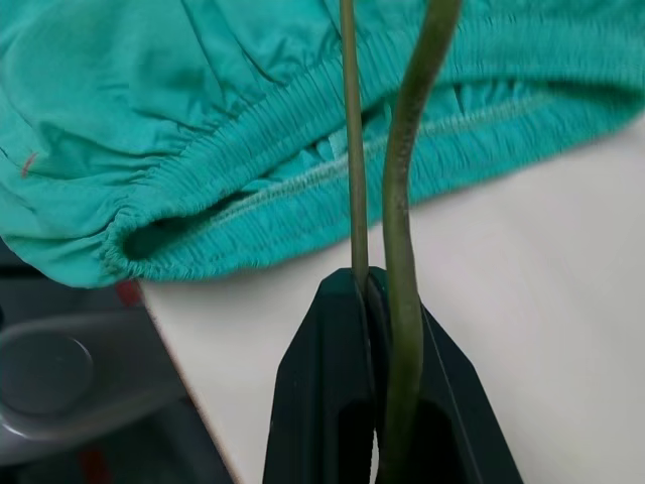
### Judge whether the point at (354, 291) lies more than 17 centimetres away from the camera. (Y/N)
N

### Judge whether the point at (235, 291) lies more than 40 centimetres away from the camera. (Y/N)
N

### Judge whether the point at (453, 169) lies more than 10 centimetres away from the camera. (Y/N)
Y

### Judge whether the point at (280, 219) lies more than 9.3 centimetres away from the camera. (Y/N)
Y

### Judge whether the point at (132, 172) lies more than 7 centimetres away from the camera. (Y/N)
Y

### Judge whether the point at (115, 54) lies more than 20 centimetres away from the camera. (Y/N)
N

